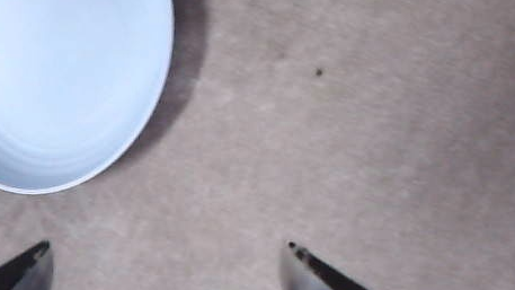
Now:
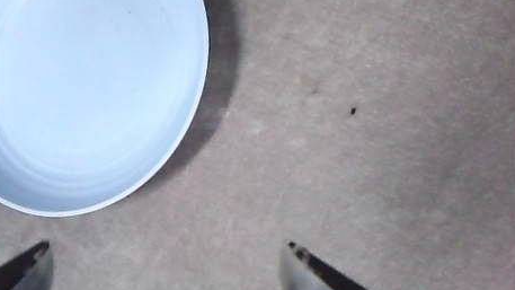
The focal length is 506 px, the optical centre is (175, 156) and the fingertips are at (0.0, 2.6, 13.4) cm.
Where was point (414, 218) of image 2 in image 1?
[383, 175]
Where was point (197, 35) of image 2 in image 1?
[163, 9]
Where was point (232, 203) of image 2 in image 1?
[208, 171]
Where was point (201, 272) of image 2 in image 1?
[181, 240]
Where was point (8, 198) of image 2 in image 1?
out of view
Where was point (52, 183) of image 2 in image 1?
[36, 162]
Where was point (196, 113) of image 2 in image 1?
[168, 86]
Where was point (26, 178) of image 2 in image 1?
[11, 159]
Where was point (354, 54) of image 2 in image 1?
[318, 16]
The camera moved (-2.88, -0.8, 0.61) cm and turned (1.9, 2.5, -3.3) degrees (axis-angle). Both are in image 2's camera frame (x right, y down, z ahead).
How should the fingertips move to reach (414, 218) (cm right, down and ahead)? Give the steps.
Match in image 1: (383, 175)
Lens distortion: small
With the camera's turn undone = (383, 175) rotated by (-1.9, -2.5, 3.3) degrees = (356, 203)
Disparity in x = 356 − 414 = -58 px
Pixels from centre = 356 − 175 = 181 px
Depth = (focal length × move right − pixels from centre × move ahead) ÷ disparity = (506 × (-2.88) − 181 × 0.61) ÷ (-58) = (-1457.28 − 110.41) ÷ (-58) = -1567.69 ÷ (-58) = 27.0 cm
Right of the camera = (x − centre x) × depth ÷ focal length = (414 − 175) × 27.0 ÷ 506 = 12.8 cm
Down from the camera = (y − centre y) × depth ÷ focal length = (218 − 156) × 27.0 ÷ 506 = 3.3 cm
Offset = (right, down, depth) − fingertips = (12.8, 3.3, 27.0) − (0.0, 2.6, 13.4) = (12.8, 0.7, 13.6) cm
If I closed now, would that point be between the fingertips? no
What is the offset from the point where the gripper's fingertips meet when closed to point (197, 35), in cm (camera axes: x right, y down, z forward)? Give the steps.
Match in image 1: (163, 9)
Lens distortion: small
With the camera's turn undone = (163, 9) rotated by (-1.9, -2.5, 3.3) degrees = (149, 26)
Disparity in x = 149 − 197 = -48 px
Pixels from centre = 149 − 175 = -26 px
Depth = (focal length × move right − pixels from centre × move ahead) ÷ disparity = (506 × (-2.88) − (-26) × 0.61) ÷ (-48) = (-1457.28 − (-15.86)) ÷ (-48) = -1441.42 ÷ (-48) = 30.0 cm
Right of the camera = (x − centre x) × depth ÷ focal length = (197 − 175) × 30.0 ÷ 506 = 1.3 cm
Down from the camera = (y − centre y) × depth ÷ focal length = (35 − 156) × 30.0 ÷ 506 = -7.2 cm
Offset = (right, down, depth) − fingertips = (1.3, -7.2, 30.0) − (0.0, 2.6, 13.4) = (1.3, -9.8, 16.6) cm
If I closed now, would that point be between the fingertips? no
